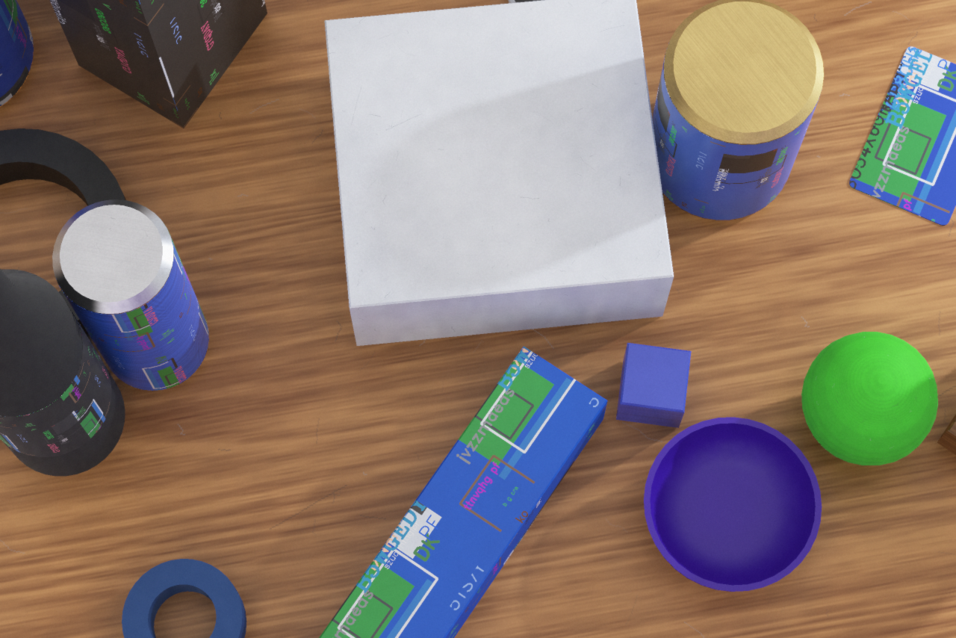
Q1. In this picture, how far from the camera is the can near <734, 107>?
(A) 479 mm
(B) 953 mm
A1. B

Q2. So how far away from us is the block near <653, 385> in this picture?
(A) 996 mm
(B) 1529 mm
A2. A

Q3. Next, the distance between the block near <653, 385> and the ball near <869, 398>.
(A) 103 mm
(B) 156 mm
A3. A

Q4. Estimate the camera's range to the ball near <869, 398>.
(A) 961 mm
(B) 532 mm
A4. A

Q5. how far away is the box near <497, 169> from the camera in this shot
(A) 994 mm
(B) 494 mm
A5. A

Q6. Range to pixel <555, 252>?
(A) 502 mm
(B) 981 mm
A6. B

